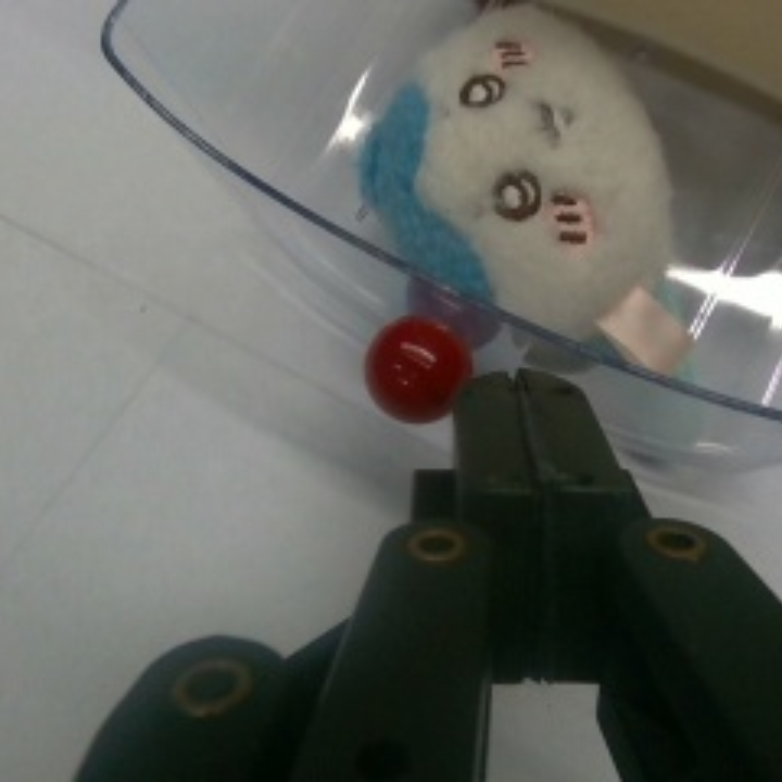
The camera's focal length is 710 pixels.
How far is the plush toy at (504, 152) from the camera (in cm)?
13.2
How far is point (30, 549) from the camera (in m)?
0.14
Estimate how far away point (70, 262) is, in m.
0.16
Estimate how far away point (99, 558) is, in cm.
13.7
